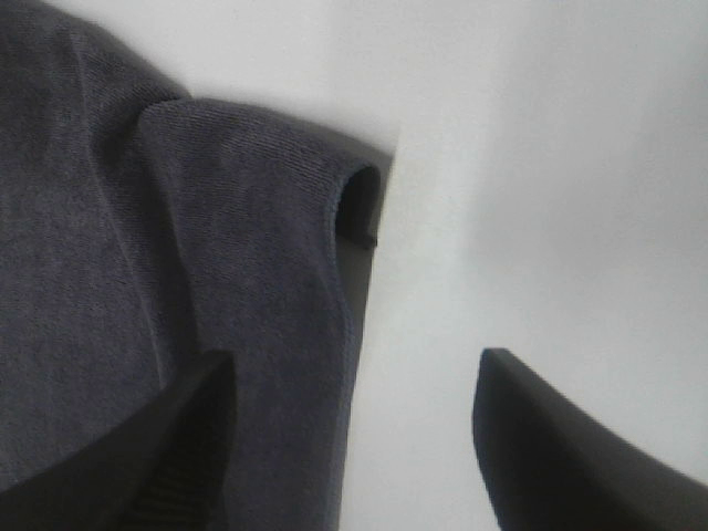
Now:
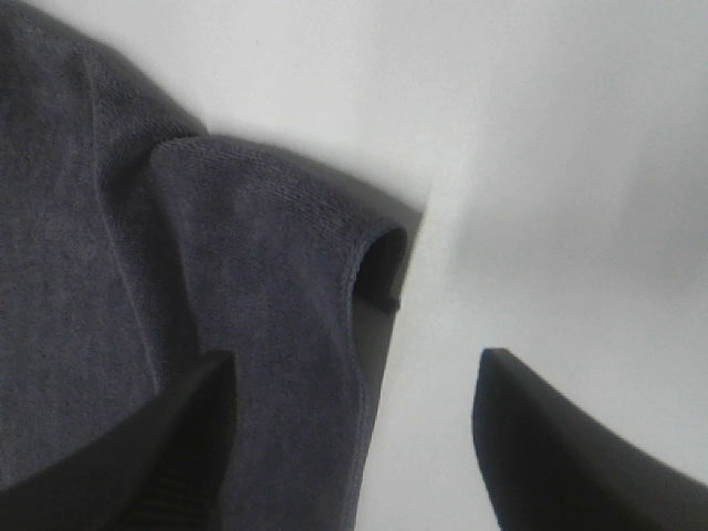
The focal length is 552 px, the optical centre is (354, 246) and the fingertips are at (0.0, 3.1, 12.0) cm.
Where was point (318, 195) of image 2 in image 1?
[298, 140]
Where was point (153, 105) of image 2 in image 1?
[139, 73]
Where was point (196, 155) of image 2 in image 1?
[182, 115]
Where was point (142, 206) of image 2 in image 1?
[132, 167]
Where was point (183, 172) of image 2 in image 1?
[170, 131]
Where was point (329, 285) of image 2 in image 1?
[313, 220]
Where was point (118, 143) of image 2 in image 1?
[108, 107]
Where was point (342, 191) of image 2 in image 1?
[320, 136]
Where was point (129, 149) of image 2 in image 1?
[119, 113]
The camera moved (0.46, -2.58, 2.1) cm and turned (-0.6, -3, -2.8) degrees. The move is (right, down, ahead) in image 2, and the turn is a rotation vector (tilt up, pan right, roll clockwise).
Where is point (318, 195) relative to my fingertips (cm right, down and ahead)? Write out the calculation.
In image 1: (298, 140)
Lens distortion: small
Without the rotation = (298, 140) rotated by (0.6, 3, 2.8) degrees = (332, 132)
Shift in y = 132 − 195 = -63 px
Pixels from centre = 132 − 246 = -114 px
Depth = (focal length × move down − pixels from centre × move ahead) ÷ shift = (552 × (-2.58) − (-114) × 2.1) ÷ (-63) = (-1424.16 − (-239.4)) ÷ (-63) = -1184.76 ÷ (-63) = 18.8 cm
Right of the camera = (x − centre x) × depth ÷ focal length = (318 − 354) × 18.8 ÷ 552 = -1.2 cm
Down from the camera = (y − centre y) × depth ÷ focal length = (195 − 246) × 18.8 ÷ 552 = -1.7 cm
From the fingertips = (right, down, depth) − fingertips = (-1.2, -1.7, 18.8) − (0.0, 3.1, 12.0) = (-1.2, -4.8, 6.8) cm
Is that point where the fingertips would close? no
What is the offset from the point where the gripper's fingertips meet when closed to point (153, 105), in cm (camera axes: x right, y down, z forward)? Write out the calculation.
In image 1: (139, 73)
Lens distortion: small
Without the rotation = (139, 73) rotated by (0.6, 3, 2.8) degrees = (180, 60)
Shift in y = 60 − 105 = -45 px
Pixels from centre = 60 − 246 = -186 px
Depth = (focal length × move down − pixels from centre × move ahead) ÷ shift = (552 × (-2.58) − (-186) × 2.1) ÷ (-45) = (-1424.16 − (-390.6)) ÷ (-45) = -1033.56 ÷ (-45) = 23.0 cm
Right of the camera = (x − centre x) × depth ÷ focal length = (153 − 354) × 23.0 ÷ 552 = -8.4 cm
Down from the camera = (y − centre y) × depth ÷ focal length = (105 − 246) × 23.0 ÷ 552 = -5.9 cm
From the fingertips = (right, down, depth) − fingertips = (-8.4, -5.9, 23.0) − (0.0, 3.1, 12.0) = (-8.4, -9.0, 11.0) cm
Is that point where the fingertips would close? no
